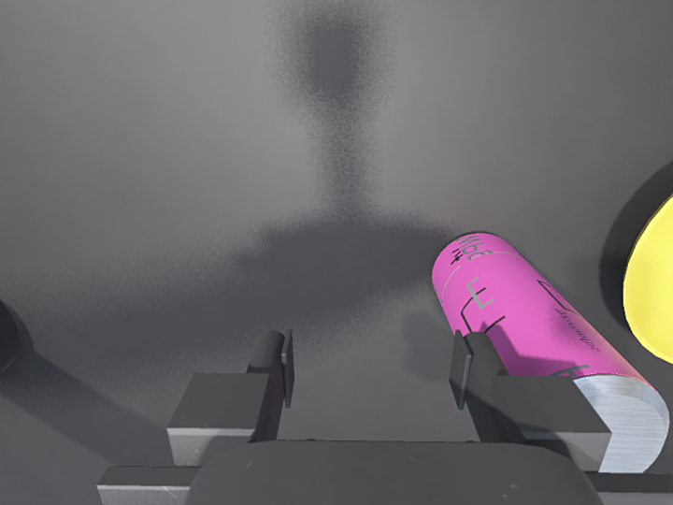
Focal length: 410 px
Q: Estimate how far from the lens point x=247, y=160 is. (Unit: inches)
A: 9.1
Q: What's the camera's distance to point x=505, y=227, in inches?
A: 9.7
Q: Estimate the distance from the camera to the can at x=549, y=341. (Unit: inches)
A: 5.8
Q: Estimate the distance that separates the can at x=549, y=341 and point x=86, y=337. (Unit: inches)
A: 11.1
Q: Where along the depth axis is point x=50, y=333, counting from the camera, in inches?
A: 11.0
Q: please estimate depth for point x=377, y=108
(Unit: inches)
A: 8.7
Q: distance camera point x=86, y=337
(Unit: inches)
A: 11.1
